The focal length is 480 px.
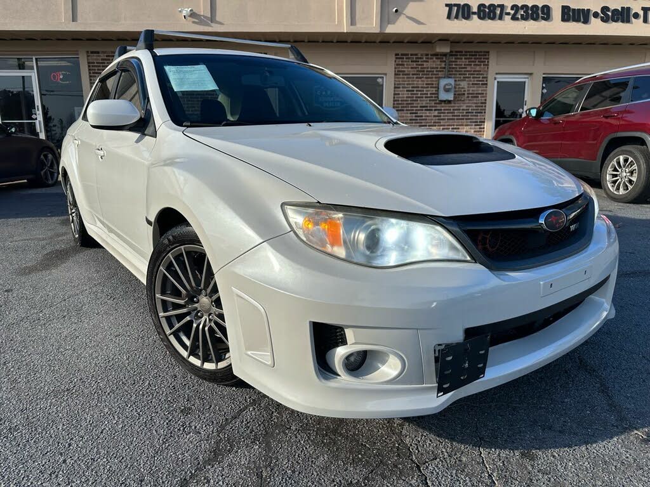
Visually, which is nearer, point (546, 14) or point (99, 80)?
point (99, 80)

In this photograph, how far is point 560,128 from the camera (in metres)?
7.34

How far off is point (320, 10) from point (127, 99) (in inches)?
334

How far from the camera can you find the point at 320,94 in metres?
3.08

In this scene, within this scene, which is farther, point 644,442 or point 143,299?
point 143,299

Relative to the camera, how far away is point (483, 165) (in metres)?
1.97

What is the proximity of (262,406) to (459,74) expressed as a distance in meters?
11.2

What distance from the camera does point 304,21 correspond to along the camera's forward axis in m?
10.3

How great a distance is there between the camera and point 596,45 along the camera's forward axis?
11758mm

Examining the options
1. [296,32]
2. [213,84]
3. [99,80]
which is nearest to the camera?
[213,84]

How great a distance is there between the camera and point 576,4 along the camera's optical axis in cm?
1070

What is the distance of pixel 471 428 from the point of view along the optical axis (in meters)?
1.88

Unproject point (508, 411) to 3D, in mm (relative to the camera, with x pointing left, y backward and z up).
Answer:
(-762, -1979, -701)

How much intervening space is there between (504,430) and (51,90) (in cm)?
1269

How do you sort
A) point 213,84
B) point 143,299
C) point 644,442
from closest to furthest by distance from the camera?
point 644,442, point 213,84, point 143,299

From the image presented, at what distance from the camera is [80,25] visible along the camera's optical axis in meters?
10.0

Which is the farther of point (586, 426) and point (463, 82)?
point (463, 82)

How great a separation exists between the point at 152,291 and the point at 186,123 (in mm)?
848

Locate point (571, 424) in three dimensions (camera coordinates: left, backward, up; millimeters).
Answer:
(-986, -1900, -724)

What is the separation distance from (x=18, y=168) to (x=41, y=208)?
2.18 meters

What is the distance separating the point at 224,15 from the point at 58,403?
393 inches

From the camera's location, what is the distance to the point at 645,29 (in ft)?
35.6

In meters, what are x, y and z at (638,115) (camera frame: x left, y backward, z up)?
(-4.03, -6.11, 1.64)
